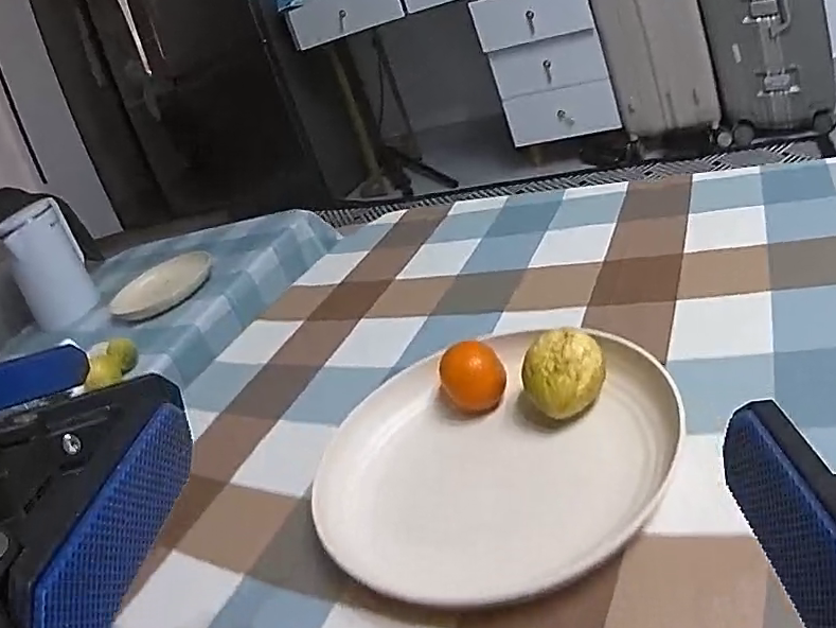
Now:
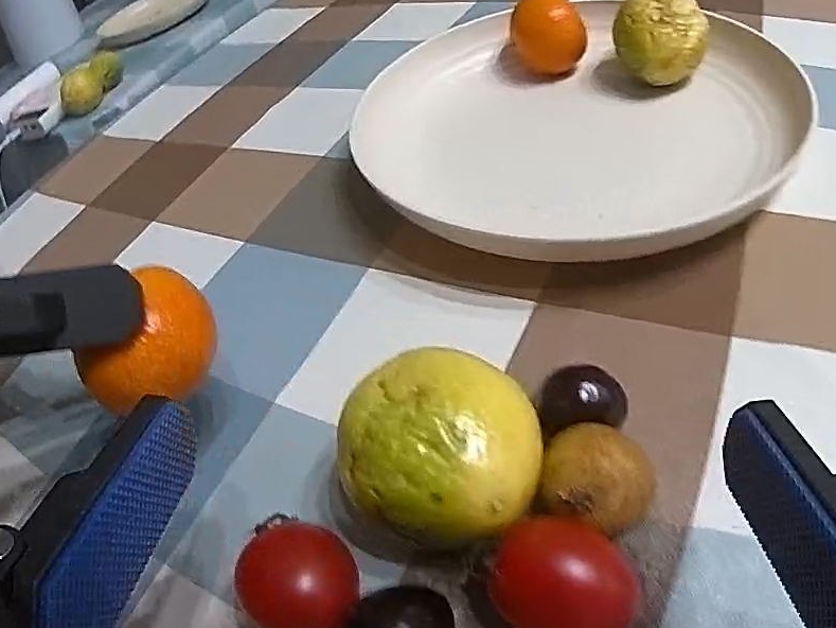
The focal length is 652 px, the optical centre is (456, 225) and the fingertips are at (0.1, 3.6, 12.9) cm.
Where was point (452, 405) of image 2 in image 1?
out of view
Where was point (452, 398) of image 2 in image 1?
out of view
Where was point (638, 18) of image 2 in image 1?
[537, 370]
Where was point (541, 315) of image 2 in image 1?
out of view
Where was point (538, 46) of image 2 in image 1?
[463, 392]
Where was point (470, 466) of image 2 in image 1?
out of view
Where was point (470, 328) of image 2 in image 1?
out of view
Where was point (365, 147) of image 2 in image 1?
[324, 515]
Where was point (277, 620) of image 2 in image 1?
out of view
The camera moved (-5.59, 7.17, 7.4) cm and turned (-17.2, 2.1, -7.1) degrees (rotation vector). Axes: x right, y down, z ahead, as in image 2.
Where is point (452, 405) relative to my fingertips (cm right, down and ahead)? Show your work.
In image 1: out of view, so can't triangulate
Estimated depth ≈ 13.7 cm
Right of the camera = (x - centre x) · depth / focal length = (452 - 456) · 13.7 / 652 = -0.1 cm
Down from the camera = (y - centre y) · depth / focal length = (405 - 225) · 13.7 / 652 = 3.8 cm
Offset = (right, down, depth) - fingertips = (-0.1, 3.8, 13.7) - (0.1, 3.6, 12.9) = (-0.2, 0.2, 0.8) cm
If I closed now, would that point be between the fingertips? maybe
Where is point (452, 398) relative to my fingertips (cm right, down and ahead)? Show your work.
In image 1: out of view, so can't triangulate
Estimated depth ≈ 13.9 cm
Right of the camera = (x - centre x) · depth / focal length = (452 - 456) · 13.9 / 652 = -0.1 cm
Down from the camera = (y - centre y) · depth / focal length = (398 - 225) · 13.9 / 652 = 3.7 cm
Offset = (right, down, depth) - fingertips = (-0.1, 3.7, 13.9) - (0.1, 3.6, 12.9) = (-0.2, 0.1, 1.0) cm
If I closed now, would that point be between the fingertips? maybe
